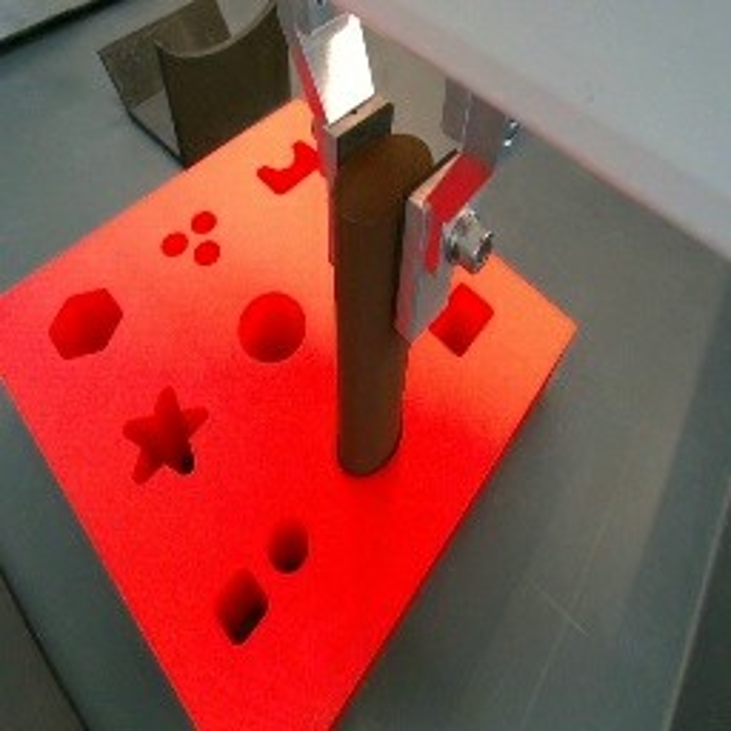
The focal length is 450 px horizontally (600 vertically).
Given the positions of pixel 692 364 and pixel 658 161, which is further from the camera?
pixel 692 364

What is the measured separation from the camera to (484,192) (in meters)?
0.37

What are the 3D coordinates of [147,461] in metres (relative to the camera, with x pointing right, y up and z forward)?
(-0.096, -0.032, 0.204)

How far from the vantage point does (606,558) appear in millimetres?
238

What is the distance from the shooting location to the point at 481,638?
0.713 feet

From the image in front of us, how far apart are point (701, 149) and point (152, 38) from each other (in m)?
0.45

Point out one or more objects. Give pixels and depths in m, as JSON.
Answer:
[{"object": "board", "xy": [172, 586], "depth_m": 0.172}]

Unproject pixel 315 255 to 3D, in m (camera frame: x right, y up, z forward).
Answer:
(-0.023, 0.048, 0.253)

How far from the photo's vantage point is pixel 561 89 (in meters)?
0.07

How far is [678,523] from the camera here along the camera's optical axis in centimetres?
24.9

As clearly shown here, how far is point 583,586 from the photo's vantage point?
0.23 metres

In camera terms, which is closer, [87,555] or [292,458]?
[292,458]

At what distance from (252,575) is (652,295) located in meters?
0.31

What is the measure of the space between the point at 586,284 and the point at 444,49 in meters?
0.29

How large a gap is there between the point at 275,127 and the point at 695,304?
315mm

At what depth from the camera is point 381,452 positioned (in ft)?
0.62

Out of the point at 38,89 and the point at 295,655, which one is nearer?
the point at 295,655

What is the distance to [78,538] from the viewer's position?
0.23m
